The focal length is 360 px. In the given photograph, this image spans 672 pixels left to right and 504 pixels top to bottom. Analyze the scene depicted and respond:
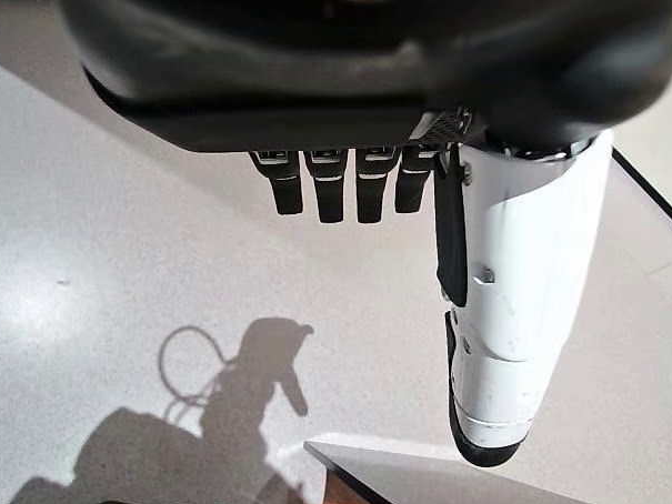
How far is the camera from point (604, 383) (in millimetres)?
780

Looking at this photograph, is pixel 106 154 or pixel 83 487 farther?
pixel 106 154

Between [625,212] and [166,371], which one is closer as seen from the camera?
[166,371]

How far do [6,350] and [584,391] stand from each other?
1011 mm

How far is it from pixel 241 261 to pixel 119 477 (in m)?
0.339

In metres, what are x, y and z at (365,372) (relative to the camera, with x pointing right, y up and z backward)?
(0.052, -0.209, -0.626)

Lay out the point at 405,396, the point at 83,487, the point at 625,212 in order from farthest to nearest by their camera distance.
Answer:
the point at 625,212 > the point at 405,396 > the point at 83,487

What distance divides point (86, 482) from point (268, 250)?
1.318 feet

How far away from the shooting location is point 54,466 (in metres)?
0.452

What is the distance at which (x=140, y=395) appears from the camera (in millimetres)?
512

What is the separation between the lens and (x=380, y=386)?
24.51 inches

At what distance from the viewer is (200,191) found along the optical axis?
2.253ft

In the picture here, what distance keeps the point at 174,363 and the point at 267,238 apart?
0.858ft

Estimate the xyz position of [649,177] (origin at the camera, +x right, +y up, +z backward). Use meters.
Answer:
(1.172, 0.281, -1.296)

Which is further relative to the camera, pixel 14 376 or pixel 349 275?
pixel 349 275

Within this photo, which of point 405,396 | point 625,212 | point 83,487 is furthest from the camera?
point 625,212

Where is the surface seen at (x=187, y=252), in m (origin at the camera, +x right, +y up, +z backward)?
(-0.254, -0.001, -0.626)

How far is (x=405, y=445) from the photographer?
1.935ft

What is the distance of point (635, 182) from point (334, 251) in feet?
4.053

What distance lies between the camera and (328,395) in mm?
590

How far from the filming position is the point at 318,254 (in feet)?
2.311

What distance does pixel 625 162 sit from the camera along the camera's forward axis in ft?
4.281

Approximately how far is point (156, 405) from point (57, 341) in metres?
0.162
